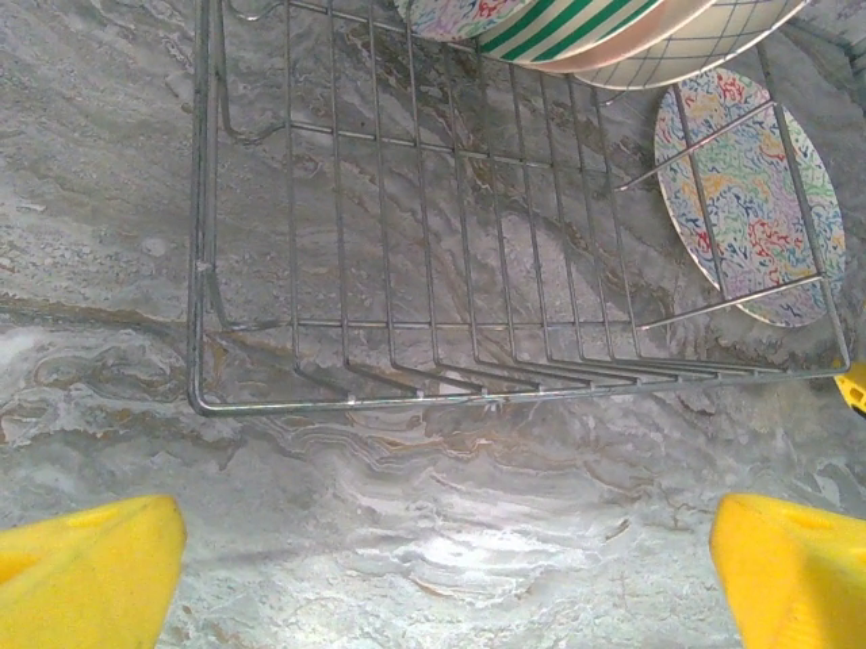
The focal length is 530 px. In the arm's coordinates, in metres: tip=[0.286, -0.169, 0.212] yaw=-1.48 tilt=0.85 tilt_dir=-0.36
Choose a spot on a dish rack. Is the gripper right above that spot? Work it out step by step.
Dish rack: pixel (494, 284)
Going straight down, the gripper lands at: (273, 500)
Offset right in the picture ≈ 0.129 m
Offset up in the picture ≈ 0.134 m
Picture right, in the arm's axes = (cos(yaw), sin(yaw)) = (cos(-1.48), sin(-1.48)) = (0.091, -0.996)
Picture up, in the arm's axes = (-sin(yaw), cos(yaw)) = (0.996, 0.091)
Move = offset right · picture right + offset up · picture up = 0.129 · (0.091, -0.996) + 0.134 · (0.996, 0.091) = (0.145, -0.116) m
Target = tip + move = (0.286, -0.169) + (0.145, -0.116) = (0.431, -0.285) m
Length of the move = √(0.145² + (-0.116)²) = 0.186 m
Lined up (within 0.02 m)? 0.186 ≥ 0.02, so no
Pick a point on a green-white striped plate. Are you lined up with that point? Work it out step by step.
Green-white striped plate: pixel (551, 30)
Going straight down, the gripper lands at: (273, 500)
Offset right in the picture ≈ 0.123 m
Offset up in the picture ≈ 0.266 m
Picture right, in the arm's axes = (cos(yaw), sin(yaw)) = (cos(-1.48), sin(-1.48)) = (0.091, -0.996)
Picture up, in the arm's axes = (-sin(yaw), cos(yaw)) = (0.996, 0.091)
Move = offset right · picture right + offset up · picture up = 0.123 · (0.091, -0.996) + 0.266 · (0.996, 0.091) = (0.276, -0.098) m
Target = tip + move = (0.286, -0.169) + (0.276, -0.098) = (0.562, -0.267) m
Length of the move = √(0.276² + (-0.098)²) = 0.293 m
Lined up (within 0.02 m)? 0.293 ≥ 0.02, so no
